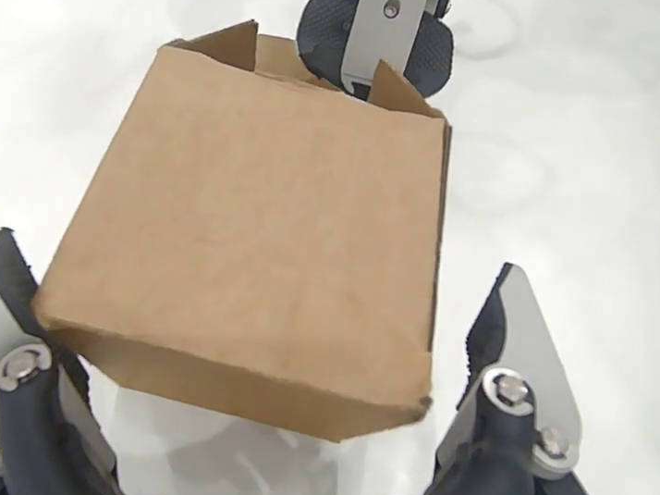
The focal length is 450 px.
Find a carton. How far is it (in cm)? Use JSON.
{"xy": [248, 255], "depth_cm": 9.2}
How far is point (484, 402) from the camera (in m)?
0.081
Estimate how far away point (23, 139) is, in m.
0.200
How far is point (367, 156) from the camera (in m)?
0.106
